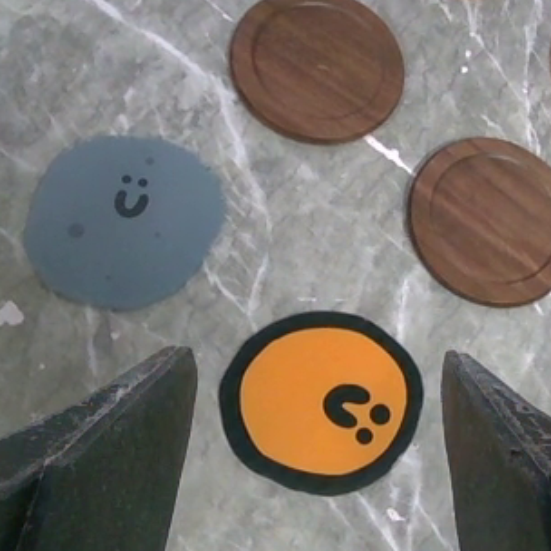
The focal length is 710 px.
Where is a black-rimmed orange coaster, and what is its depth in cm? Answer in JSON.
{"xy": [319, 401], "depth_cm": 31.9}
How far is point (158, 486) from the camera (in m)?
0.131
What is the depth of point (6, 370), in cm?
30.0
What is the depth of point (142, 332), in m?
0.315
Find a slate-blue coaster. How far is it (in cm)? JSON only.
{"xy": [124, 222], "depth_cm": 32.7}
